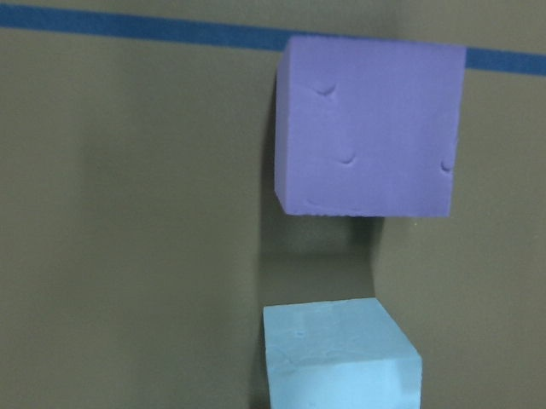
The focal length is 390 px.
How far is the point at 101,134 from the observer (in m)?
0.186

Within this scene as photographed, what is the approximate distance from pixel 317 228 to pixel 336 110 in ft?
0.269

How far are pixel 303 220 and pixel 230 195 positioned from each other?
39 mm

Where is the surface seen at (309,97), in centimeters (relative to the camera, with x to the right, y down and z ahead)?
(1.2, -3.6, 13.3)

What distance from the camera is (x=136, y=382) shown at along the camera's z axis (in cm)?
21.1

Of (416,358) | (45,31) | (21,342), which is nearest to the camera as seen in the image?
(416,358)

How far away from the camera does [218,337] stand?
210 mm

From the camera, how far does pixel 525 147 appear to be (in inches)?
8.02

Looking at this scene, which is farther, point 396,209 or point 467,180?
point 467,180

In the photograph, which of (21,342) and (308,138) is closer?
(308,138)

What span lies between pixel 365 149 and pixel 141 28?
118 mm

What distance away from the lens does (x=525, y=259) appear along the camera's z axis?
21.5cm

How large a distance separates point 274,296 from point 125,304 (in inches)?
3.02

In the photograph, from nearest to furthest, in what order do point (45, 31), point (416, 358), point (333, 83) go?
point (333, 83) < point (416, 358) < point (45, 31)

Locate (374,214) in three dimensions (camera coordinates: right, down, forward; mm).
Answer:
(36, 4, 142)

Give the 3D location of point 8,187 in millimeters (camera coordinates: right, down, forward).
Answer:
(-126, -7, 188)

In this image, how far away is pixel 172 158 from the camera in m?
0.191

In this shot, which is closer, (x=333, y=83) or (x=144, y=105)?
(x=333, y=83)

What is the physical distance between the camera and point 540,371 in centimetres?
22.9

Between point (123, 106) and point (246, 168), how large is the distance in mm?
64

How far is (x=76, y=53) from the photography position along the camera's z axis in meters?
0.179

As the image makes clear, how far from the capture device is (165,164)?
0.191 m

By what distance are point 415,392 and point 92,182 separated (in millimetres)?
171
